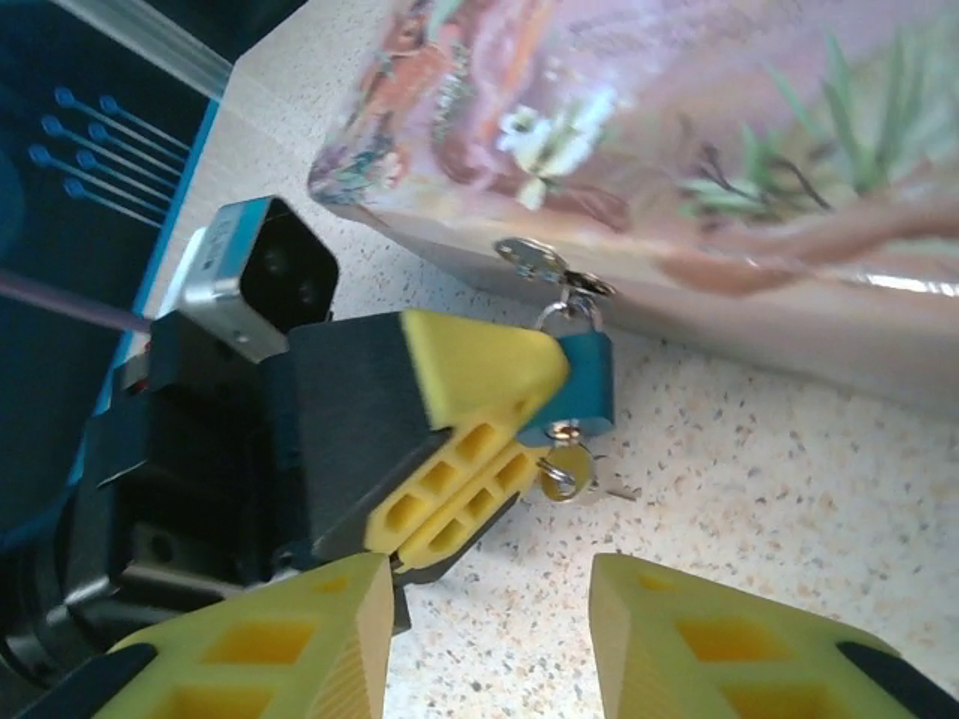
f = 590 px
### Will moving the gripper forward by 10 cm overshoot the key located at column 567, row 469 at the fingertips? Return a boolean.
True

### Is the key located at column 567, row 469 farther right than the robot hand? Return a boolean.
True

### Which direction should the gripper move sideways to give the padlock located at column 580, row 382 a wide berth?
Left

